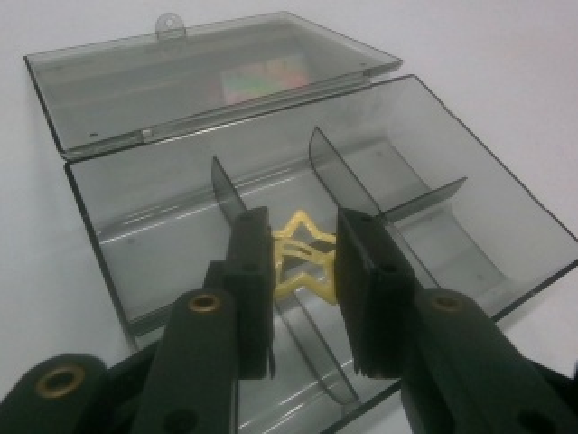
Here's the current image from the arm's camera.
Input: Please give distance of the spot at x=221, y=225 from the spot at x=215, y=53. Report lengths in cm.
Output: 13.2 cm
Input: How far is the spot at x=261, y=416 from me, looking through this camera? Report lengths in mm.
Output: 151 mm
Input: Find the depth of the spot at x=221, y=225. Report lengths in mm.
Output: 189 mm
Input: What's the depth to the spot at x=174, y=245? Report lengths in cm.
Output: 17.8 cm
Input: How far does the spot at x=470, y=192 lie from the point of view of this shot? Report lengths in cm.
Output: 21.3 cm
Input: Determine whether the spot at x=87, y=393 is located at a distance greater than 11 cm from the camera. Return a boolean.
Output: False
